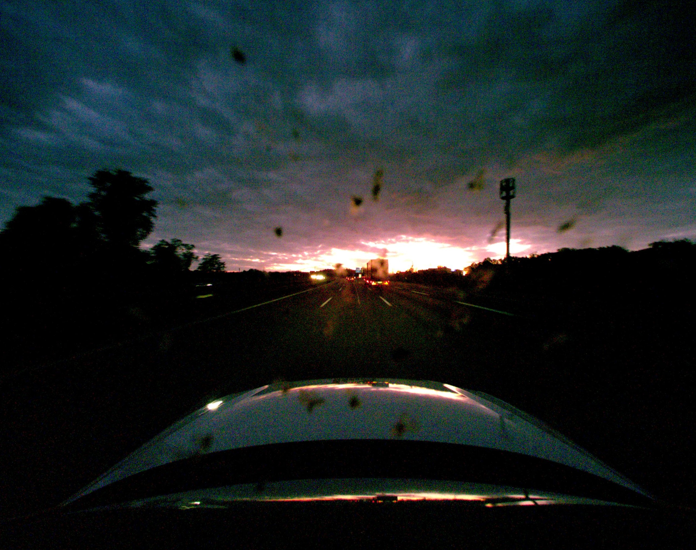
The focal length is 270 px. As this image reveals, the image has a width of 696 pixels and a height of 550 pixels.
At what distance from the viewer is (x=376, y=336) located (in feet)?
22.5

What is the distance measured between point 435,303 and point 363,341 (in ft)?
30.6

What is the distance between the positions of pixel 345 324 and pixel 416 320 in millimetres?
2430

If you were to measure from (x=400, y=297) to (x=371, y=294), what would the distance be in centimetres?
385

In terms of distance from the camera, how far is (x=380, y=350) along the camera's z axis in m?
5.46

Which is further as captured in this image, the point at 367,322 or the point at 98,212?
the point at 98,212

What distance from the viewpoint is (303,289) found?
114ft

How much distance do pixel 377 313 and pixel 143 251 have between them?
77875 millimetres

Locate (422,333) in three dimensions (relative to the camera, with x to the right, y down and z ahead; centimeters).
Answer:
(194, 151, 698)

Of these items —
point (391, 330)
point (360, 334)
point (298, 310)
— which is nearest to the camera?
point (360, 334)

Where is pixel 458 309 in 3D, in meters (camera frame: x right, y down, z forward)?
(4.82, 1.46, 11.61)

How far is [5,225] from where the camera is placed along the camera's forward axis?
197 feet

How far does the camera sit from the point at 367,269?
46010 mm

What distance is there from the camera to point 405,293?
2261 cm

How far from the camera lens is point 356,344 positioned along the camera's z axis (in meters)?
6.06

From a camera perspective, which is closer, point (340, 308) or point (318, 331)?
point (318, 331)

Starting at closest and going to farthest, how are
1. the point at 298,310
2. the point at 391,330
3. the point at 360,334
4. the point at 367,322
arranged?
the point at 360,334 < the point at 391,330 < the point at 367,322 < the point at 298,310

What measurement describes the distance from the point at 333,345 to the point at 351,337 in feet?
3.00

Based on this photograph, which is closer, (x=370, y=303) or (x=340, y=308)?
(x=340, y=308)

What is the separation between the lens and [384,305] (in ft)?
46.4

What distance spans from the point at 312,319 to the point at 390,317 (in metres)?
2.87

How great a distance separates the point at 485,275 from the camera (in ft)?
134

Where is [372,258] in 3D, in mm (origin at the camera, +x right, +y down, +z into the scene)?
(3405, -2202, 37176)
